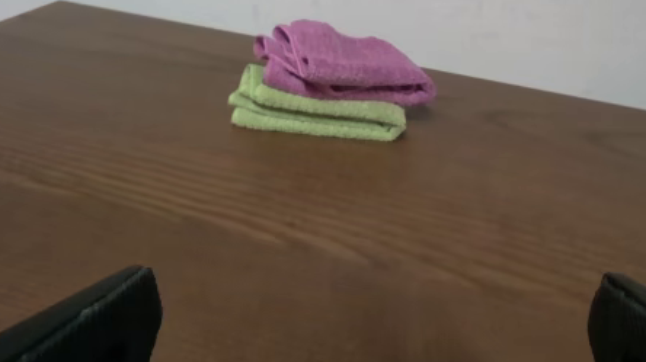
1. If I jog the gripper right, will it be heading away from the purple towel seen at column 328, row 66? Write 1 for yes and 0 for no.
1
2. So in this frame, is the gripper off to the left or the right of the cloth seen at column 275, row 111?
Right
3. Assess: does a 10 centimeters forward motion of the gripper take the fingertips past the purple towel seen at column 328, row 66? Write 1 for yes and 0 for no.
0
